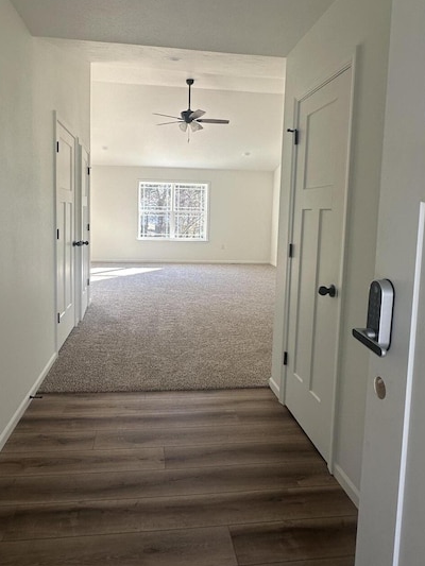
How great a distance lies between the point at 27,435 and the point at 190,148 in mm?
6880

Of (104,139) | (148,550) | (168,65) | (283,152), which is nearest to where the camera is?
(148,550)

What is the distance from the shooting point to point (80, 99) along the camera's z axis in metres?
3.43

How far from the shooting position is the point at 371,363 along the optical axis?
0.99 m

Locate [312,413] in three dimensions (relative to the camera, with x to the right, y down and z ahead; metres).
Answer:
(0.55, 0.70, 2.17)

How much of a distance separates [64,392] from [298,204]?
79.8 inches

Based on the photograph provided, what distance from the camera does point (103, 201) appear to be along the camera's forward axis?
858cm

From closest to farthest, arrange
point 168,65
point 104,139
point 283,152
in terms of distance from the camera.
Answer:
point 283,152
point 168,65
point 104,139

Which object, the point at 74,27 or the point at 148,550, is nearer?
the point at 148,550

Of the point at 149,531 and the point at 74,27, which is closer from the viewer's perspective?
the point at 149,531

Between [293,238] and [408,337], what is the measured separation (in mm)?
1565

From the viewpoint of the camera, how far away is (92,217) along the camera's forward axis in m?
8.51

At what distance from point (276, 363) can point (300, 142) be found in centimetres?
151

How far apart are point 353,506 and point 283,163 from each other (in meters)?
1.89

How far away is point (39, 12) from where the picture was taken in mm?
1740

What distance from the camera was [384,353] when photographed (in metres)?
0.87

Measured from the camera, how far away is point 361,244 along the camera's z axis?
1645 millimetres

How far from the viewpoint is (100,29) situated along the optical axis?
1.93 meters

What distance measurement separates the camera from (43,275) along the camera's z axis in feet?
8.33

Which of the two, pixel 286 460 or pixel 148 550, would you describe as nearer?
pixel 148 550

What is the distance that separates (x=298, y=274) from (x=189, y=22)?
1596mm

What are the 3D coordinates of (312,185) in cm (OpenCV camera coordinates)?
(57, -58, 206)

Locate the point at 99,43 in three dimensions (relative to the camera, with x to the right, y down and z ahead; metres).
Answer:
(-0.75, -1.59, 2.15)
